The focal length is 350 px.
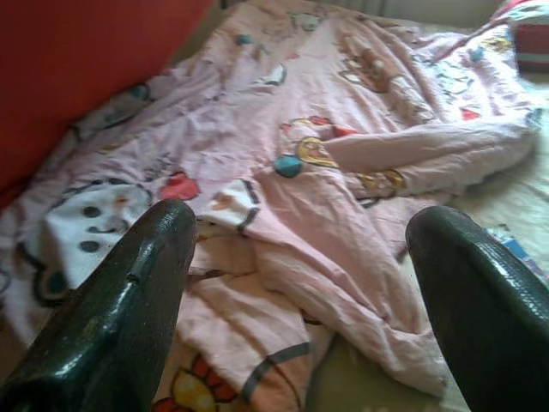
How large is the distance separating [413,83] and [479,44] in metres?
0.317

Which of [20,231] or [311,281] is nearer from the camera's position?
[311,281]

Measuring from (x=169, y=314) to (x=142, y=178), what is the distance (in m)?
0.498

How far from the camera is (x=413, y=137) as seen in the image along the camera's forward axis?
56.5cm

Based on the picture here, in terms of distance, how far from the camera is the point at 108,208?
486 millimetres

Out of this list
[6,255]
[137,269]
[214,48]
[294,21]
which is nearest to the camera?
[137,269]

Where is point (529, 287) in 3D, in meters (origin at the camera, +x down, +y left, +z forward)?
(0.014, -0.046, 0.062)

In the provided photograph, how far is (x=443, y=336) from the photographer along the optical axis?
82mm

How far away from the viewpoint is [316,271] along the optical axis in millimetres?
381

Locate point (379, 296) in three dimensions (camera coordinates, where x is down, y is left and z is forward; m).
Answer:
(0.100, -0.117, 0.386)

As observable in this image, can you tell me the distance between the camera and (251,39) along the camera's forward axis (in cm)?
95.6

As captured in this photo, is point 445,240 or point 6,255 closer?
point 445,240

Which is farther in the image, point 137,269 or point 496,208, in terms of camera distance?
point 496,208

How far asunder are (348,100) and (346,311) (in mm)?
584

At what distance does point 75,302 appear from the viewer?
0.197 feet

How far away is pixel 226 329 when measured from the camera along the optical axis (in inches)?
14.20

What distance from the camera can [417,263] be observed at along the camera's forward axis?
9.7cm

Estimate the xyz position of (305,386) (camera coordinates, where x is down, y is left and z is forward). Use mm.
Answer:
(175, -30, 335)

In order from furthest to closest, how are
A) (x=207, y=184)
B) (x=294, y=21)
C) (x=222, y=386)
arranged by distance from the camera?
1. (x=294, y=21)
2. (x=207, y=184)
3. (x=222, y=386)

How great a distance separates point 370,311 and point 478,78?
86.1 centimetres

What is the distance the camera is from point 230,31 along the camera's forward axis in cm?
94.8

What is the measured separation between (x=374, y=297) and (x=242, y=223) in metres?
0.175

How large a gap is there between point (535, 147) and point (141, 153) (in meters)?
0.808
